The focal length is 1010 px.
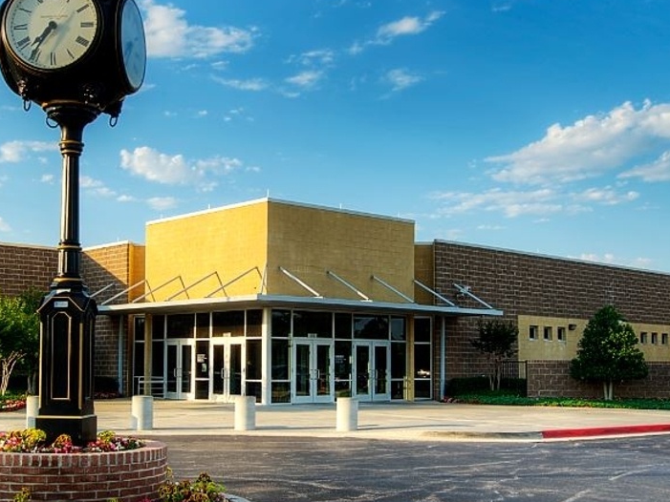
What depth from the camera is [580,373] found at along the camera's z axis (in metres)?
41.4

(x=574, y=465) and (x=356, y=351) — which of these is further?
(x=356, y=351)

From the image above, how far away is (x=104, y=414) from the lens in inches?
1100

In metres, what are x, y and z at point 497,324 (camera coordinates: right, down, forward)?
(6.61, 2.98, 41.78)

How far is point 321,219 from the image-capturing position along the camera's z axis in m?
36.1

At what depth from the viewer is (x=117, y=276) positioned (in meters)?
41.8

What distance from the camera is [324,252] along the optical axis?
118 feet

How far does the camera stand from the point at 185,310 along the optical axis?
37.1 metres

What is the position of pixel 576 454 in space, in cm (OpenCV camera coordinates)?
(437, 369, 1867)

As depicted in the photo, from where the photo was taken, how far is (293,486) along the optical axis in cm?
1354

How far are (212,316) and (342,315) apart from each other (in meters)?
4.72

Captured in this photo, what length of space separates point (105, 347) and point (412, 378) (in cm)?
1269

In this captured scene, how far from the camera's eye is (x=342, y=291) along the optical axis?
36232 millimetres

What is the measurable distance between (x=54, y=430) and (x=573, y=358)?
126 ft

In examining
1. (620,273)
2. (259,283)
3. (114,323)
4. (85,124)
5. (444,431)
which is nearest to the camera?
(85,124)

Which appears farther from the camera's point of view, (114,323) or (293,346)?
(114,323)

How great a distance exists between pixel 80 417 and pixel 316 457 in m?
8.64

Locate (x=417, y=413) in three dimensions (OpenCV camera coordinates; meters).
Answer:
(2.40, 4.77, 29.96)

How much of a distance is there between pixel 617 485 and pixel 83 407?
7.96m

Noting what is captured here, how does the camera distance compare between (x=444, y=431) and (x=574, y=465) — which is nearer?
(x=574, y=465)

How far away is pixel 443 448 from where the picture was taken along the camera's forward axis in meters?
19.7

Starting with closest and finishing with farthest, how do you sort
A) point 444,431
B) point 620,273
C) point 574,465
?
point 574,465 → point 444,431 → point 620,273

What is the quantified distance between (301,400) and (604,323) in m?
13.7
